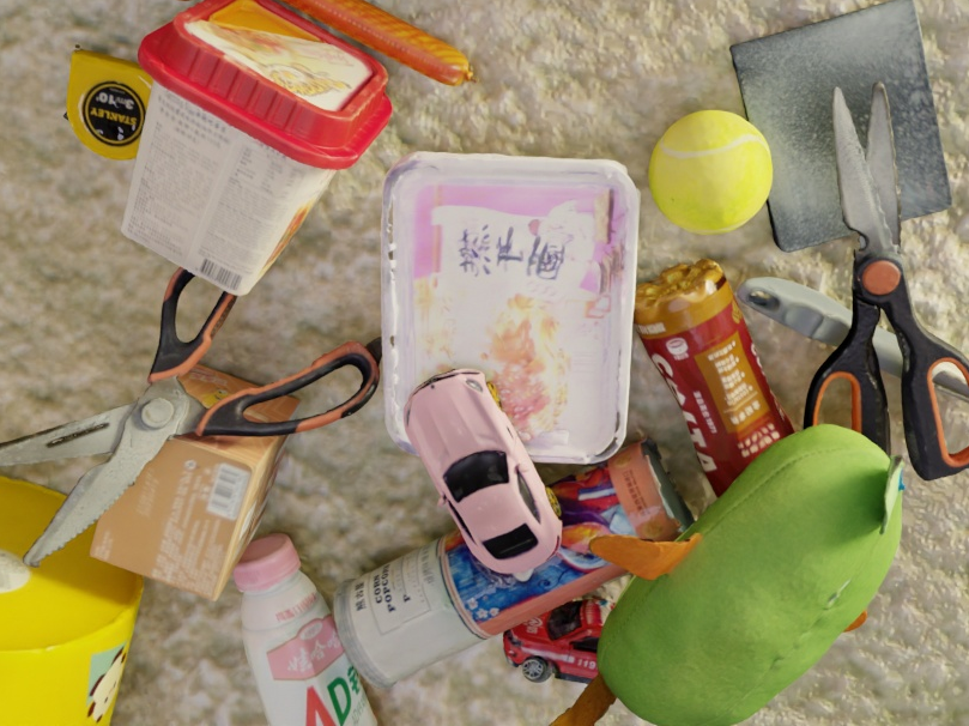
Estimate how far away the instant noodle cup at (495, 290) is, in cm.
61.7
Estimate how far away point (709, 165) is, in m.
0.55
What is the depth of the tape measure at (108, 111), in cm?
61.4
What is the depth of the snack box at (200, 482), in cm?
64.4
